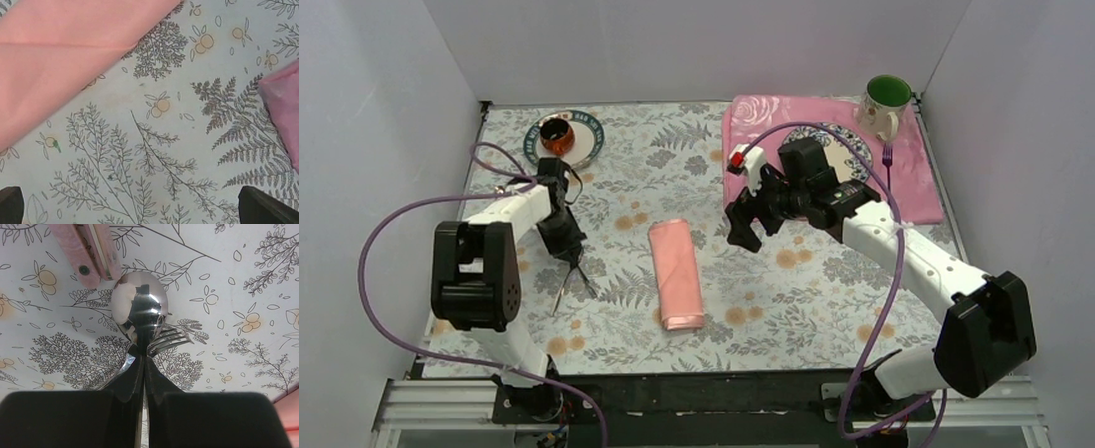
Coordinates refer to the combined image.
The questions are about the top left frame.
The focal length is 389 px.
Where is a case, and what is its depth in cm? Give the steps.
Pixel: (33, 53)
Edge pixels: (0, 19), (68, 100)
Apparent span = sqrt((68 - 0)**2 + (100 - 19)**2) = 106 px
Physical span ~ 8.4 cm
Depth = focal length * physical span / apparent span = 389 * 8.4 / 106 = 30.8 cm
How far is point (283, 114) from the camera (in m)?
0.282
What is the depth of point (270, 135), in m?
0.295
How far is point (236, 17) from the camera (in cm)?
29.9
